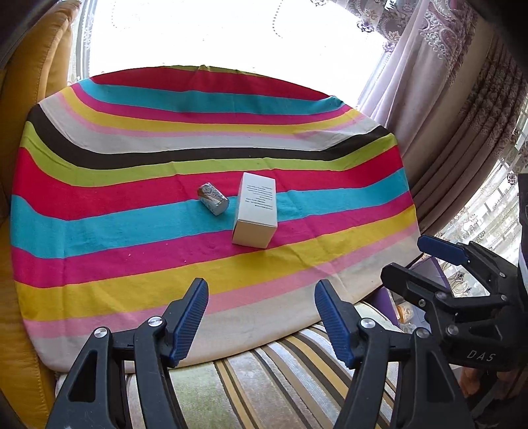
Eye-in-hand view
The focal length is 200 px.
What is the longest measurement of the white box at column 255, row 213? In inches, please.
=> 4.1 in
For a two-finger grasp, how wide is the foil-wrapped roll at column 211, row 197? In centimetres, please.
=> 2.9 cm
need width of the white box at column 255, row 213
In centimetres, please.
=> 5.2 cm
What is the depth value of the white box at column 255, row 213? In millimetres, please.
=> 251 mm
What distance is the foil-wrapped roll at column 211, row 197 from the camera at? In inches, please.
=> 11.2 in
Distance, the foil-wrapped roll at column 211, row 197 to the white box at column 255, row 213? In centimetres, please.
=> 7.7 cm
